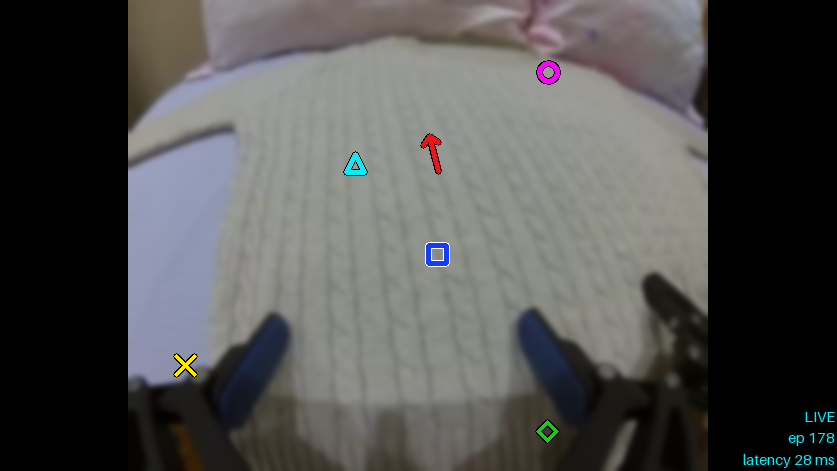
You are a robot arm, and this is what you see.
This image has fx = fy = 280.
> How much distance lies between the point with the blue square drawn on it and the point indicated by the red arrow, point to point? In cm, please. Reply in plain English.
Around 9.5 cm, point to point.
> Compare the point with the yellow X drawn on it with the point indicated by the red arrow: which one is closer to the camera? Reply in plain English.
The point with the yellow X drawn on it is in front.
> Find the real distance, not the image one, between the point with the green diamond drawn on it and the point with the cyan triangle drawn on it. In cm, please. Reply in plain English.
Somewhere around 17.9 cm.
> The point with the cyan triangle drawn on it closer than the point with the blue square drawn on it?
no
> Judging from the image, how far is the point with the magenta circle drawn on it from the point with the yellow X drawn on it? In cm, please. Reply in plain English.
That's roughly 45.1 cm.
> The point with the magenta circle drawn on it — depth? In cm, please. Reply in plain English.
Estimated at 29.3 cm.
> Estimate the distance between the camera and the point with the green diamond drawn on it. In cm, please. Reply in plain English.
That's 8.6 cm.
